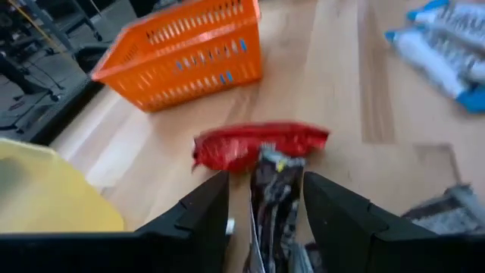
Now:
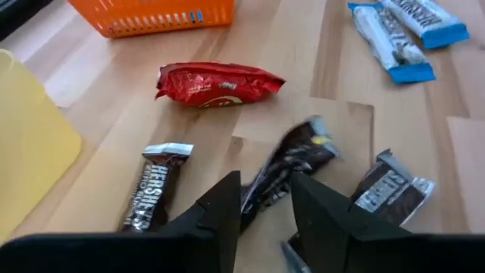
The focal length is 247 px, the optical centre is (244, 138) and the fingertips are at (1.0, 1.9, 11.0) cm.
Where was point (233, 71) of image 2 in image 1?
[269, 131]
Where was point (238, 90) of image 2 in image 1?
[278, 150]
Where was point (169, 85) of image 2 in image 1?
[204, 154]
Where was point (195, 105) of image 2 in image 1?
[235, 171]
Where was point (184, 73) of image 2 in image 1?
[218, 140]
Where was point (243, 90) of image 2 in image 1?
[284, 150]
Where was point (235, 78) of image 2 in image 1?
[273, 138]
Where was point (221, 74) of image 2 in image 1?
[257, 136]
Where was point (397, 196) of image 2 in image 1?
out of view
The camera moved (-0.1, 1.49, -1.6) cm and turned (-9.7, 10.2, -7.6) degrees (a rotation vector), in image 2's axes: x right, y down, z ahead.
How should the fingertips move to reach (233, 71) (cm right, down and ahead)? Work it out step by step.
Same point in image 1: (269, 131)
Lens distortion: small
With the camera's turn undone = (269, 131) rotated by (9.7, -10.2, 7.6) degrees = (229, 89)
Parallax in y = 89 - 71 = 18 px
Pixels from centre = 89 - 138 = -49 px
Depth = (focal length * move down - pixels from centre * move ahead) / parallax = (247 * 1.49 - (-49) * (-1.6)) / 18 = (368.03 - 78.4) / 18 = 289.63 / 18 = 16.1 cm
Right of the camera = (x - centre x) * depth / focal length = (233 - 244) * 16.1 / 247 = -0.7 cm
Down from the camera = (y - centre y) * depth / focal length = (71 - 138) * 16.1 / 247 = -4.4 cm
From the fingertips = (right, down, depth) - fingertips = (-0.7, -4.4, 16.1) - (1.0, 1.9, 11.0) = (-1.7, -6.3, 5.1) cm
Between the fingers? no
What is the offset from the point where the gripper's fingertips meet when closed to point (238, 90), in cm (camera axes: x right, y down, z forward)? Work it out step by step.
Same point in image 1: (278, 150)
Lens distortion: small
With the camera's turn undone = (278, 150) rotated by (9.7, -10.2, 7.6) degrees = (235, 110)
Parallax in y = 110 - 90 = 20 px
Pixels from centre = 110 - 138 = -28 px
Depth = (focal length * move down - pixels from centre * move ahead) / parallax = (247 * 1.49 - (-28) * (-1.6)) / 20 = (368.03 - 44.8) / 20 = 323.23 / 20 = 16.2 cm
Right of the camera = (x - centre x) * depth / focal length = (238 - 244) * 16.2 / 247 = -0.4 cm
Down from the camera = (y - centre y) * depth / focal length = (90 - 138) * 16.2 / 247 = -3.1 cm
From the fingertips = (right, down, depth) - fingertips = (-0.4, -3.1, 16.2) - (1.0, 1.9, 11.0) = (-1.4, -5.0, 5.2) cm
Between the fingers? no
